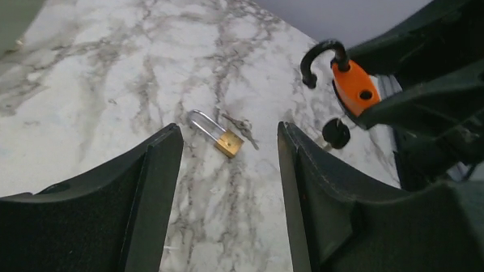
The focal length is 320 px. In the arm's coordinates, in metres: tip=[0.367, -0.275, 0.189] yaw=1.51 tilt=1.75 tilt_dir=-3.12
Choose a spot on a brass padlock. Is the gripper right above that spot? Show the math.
Brass padlock: at (229, 144)
Where the gripper would land: (140, 268)
Error right in the image ≈ 0.066 m
Error up in the image ≈ 0.141 m
Image right, in the arm's axes = (cos(yaw), sin(yaw)) = (cos(1.51), sin(1.51)) = (0.061, 0.998)
Image up, in the arm's axes = (-sin(yaw), cos(yaw)) = (-0.998, 0.061)
Move = error right × image right + error up × image up = 0.066 × (0.061, 0.998) + 0.141 × (-0.998, 0.061) = (-0.137, 0.074) m
Target = tip + move = (0.367, -0.275) + (-0.137, 0.074) = (0.230, -0.201) m
Distance to move = √((-0.137)² + 0.074²) = 0.156 m
Lined up (within 0.02 m)? 0.156 ≥ 0.02, so no
